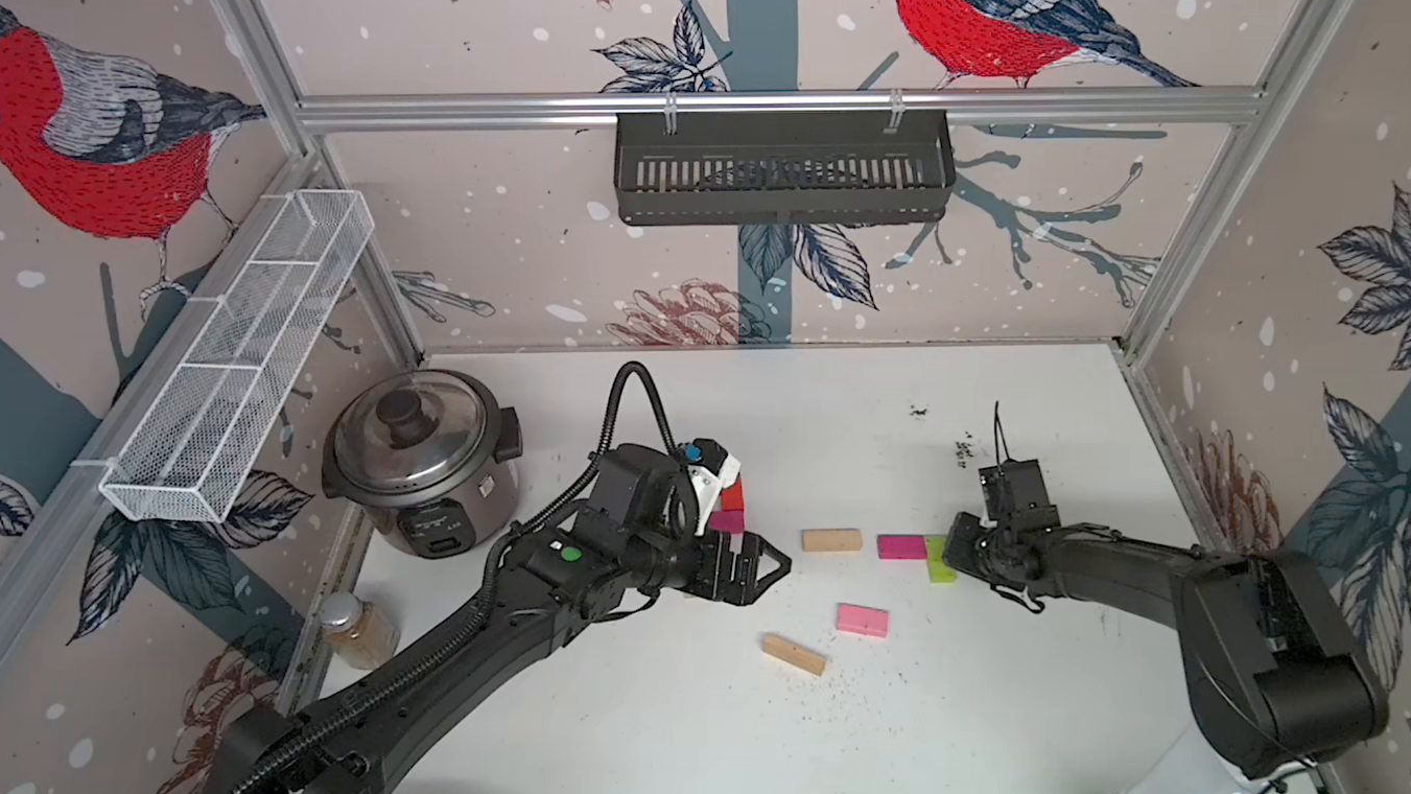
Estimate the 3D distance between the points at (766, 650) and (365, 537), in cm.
57.2
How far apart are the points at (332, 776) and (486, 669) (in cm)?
19.2
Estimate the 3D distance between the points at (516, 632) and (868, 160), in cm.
71.3
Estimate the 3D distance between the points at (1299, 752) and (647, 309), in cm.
97.7
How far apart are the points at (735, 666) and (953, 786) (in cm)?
27.0
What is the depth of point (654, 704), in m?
0.879
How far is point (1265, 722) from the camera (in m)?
0.467
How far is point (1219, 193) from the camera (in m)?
1.026
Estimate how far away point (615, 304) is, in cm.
122.7
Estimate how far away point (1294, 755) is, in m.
0.475
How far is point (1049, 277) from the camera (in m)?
1.183
